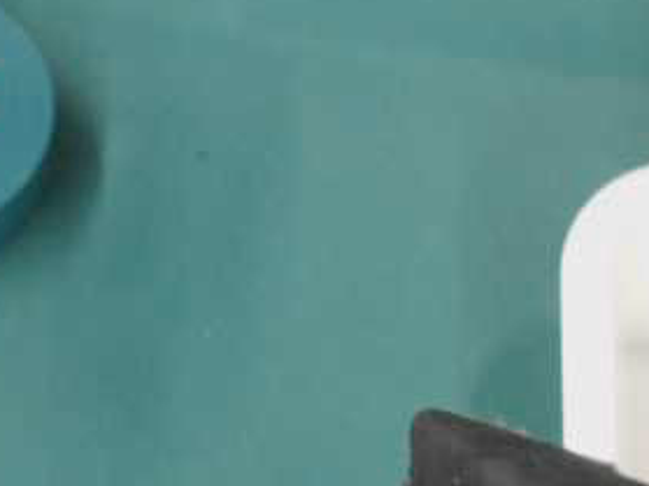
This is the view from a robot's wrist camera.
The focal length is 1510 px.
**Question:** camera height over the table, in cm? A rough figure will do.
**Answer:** 31

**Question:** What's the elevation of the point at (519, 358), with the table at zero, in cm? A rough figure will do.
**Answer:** 0

